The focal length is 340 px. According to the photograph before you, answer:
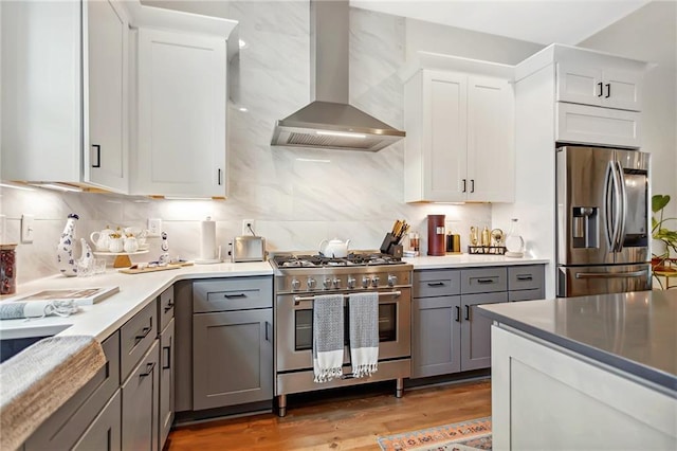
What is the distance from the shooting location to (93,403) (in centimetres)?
92

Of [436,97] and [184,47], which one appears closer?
[184,47]

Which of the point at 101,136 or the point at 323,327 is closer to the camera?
the point at 101,136

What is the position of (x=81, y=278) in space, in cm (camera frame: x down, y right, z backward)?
(29, -138, -184)

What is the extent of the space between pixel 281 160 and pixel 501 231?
2.14 metres

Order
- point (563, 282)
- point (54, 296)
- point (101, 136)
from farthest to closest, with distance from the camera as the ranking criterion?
point (563, 282), point (101, 136), point (54, 296)

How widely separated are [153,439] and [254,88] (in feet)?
7.87

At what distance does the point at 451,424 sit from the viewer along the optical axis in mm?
2078

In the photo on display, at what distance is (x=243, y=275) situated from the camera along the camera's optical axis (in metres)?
2.07

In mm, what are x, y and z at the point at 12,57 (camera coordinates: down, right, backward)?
(-688, -1340, -1405)

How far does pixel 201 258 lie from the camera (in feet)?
8.23

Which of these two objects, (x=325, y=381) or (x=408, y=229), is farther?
(x=408, y=229)

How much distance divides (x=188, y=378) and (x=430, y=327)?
1.61 metres

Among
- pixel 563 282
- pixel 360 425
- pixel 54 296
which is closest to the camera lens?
pixel 54 296

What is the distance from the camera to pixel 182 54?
226 centimetres

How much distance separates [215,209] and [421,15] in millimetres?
2513

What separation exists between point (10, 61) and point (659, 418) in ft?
7.66

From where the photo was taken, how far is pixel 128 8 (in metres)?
2.05

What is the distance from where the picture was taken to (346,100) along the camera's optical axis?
2664 millimetres

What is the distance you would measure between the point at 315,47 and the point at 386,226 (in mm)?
1581

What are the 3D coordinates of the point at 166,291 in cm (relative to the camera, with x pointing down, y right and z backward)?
(35, -90, -180)

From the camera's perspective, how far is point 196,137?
2297 millimetres

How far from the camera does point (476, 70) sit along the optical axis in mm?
2943
